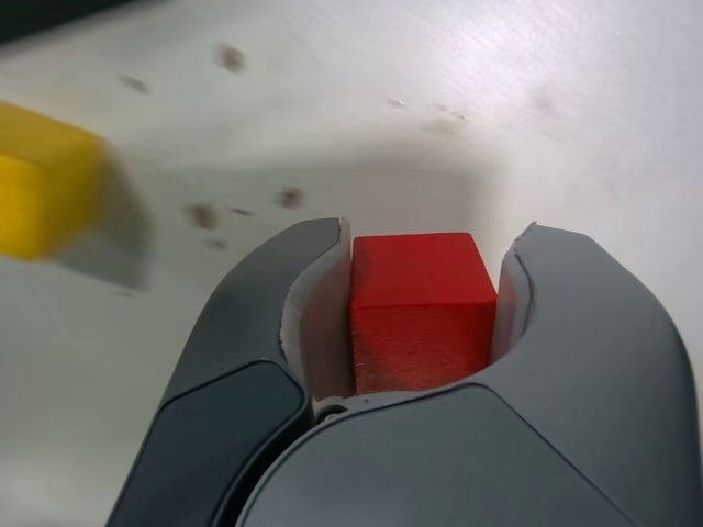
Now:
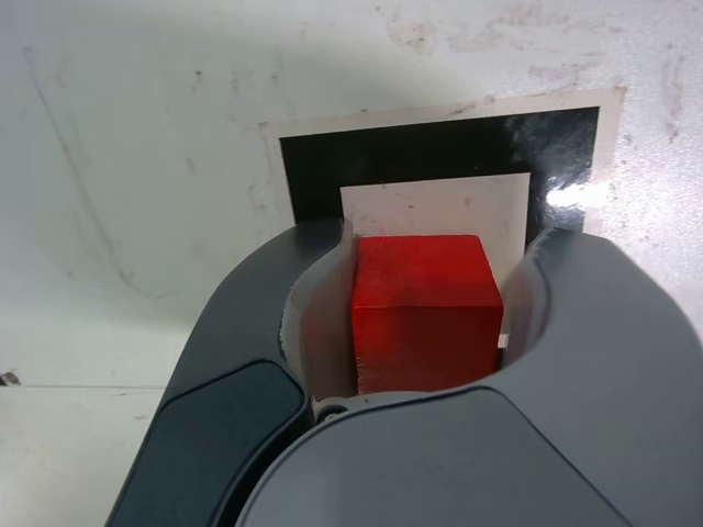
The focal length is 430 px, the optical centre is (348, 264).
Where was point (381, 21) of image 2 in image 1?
out of view
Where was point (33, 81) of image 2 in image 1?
out of view
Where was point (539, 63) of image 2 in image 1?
out of view
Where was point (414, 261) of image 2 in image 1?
moved
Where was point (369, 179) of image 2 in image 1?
out of view
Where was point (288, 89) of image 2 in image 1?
out of view
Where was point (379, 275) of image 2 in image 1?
moved
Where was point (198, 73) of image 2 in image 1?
out of view
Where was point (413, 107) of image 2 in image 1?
out of view
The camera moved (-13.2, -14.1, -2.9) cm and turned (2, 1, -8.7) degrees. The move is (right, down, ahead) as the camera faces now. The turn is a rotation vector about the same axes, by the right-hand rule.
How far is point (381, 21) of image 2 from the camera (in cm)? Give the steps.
In image 1: out of view, so can't triangulate
Depth by eye ≈ 12.1 cm
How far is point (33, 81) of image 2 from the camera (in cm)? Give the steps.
In image 1: out of view, so can't triangulate
Depth by eye ≈ 14.2 cm
